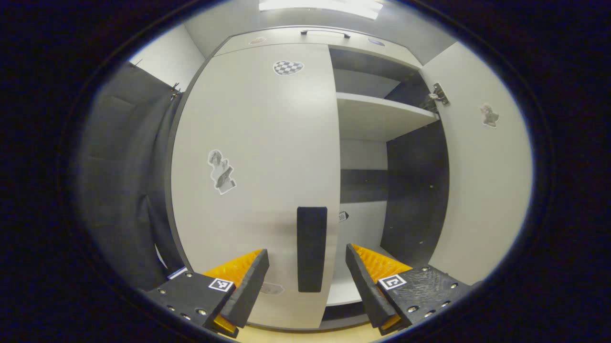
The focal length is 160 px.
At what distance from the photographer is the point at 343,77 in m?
0.34

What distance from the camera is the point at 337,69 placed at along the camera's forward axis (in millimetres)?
343

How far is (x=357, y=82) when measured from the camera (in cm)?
33.4
